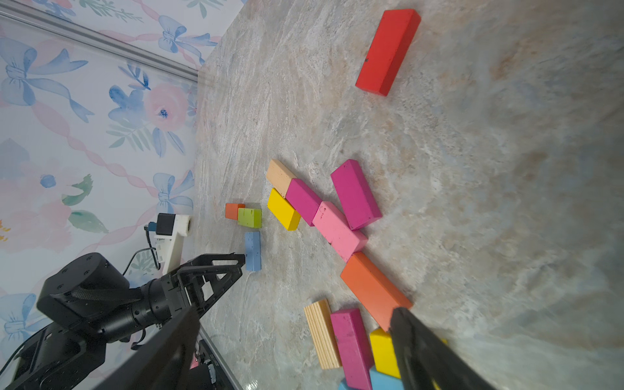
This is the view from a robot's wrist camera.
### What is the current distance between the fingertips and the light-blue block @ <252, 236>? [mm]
285 millimetres

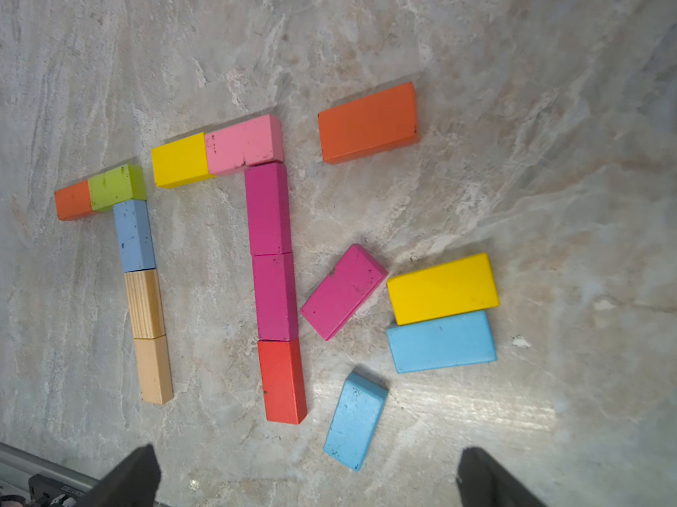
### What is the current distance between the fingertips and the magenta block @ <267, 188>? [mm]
184 millimetres

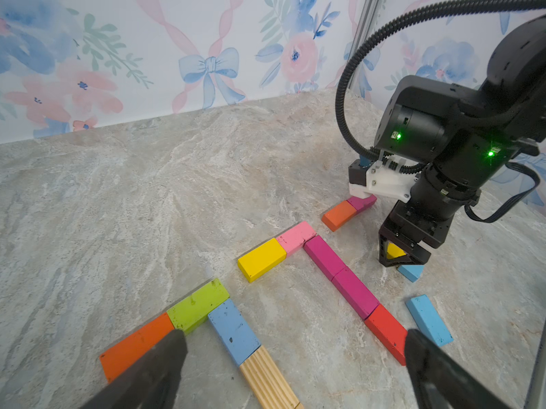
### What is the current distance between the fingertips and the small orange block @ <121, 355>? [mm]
218 millimetres

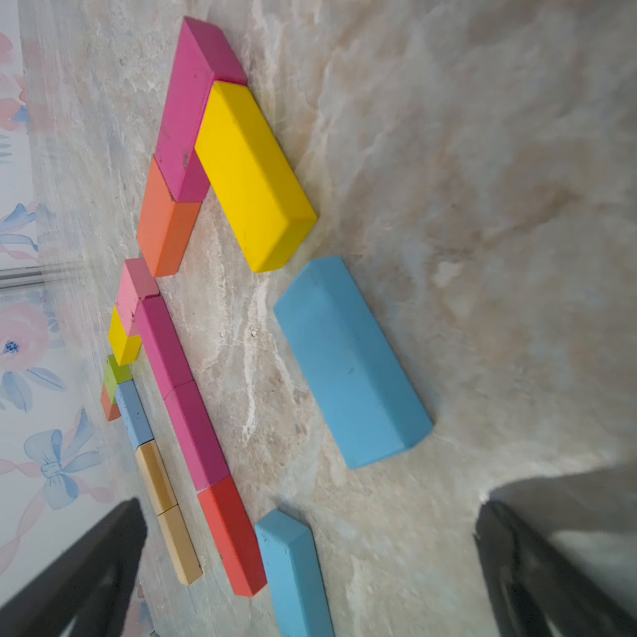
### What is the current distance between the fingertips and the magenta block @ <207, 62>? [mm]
144 millimetres

